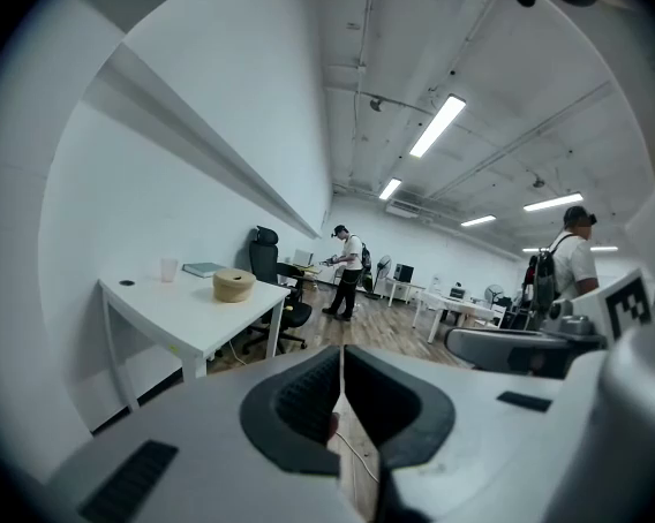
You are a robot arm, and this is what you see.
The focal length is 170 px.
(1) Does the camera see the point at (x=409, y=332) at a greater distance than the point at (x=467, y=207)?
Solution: No
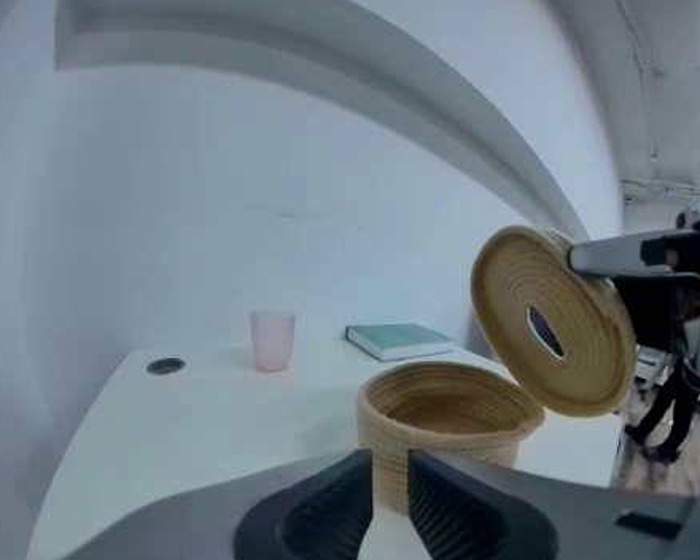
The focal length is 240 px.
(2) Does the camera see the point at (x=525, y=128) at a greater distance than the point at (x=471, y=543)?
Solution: Yes
